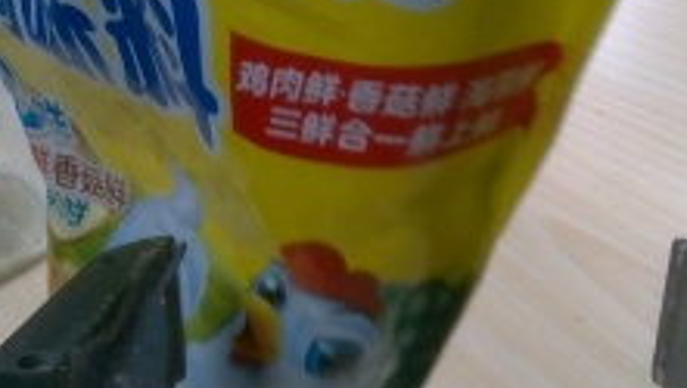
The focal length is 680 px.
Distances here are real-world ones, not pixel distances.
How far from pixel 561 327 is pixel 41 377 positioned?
167 millimetres

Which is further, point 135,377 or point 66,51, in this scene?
point 66,51

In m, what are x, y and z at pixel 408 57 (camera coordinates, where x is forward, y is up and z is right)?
(0.078, 0.016, 0.008)

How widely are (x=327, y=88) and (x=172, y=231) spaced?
3.2 cm

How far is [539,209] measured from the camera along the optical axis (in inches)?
9.57

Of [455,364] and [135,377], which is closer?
[135,377]

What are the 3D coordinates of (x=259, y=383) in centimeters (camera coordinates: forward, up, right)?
(11.0, -3.1, -1.4)

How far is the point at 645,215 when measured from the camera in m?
0.237

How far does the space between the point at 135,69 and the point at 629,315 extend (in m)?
0.163

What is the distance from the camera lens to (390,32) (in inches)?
3.02

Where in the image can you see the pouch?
(321,138)

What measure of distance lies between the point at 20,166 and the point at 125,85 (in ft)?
0.412

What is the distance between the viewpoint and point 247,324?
0.097 metres

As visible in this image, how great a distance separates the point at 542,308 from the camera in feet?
0.673

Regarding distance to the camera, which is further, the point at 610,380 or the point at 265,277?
the point at 610,380

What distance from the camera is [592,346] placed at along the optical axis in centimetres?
19.2

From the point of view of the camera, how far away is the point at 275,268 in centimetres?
10.0

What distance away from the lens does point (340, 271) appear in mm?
97
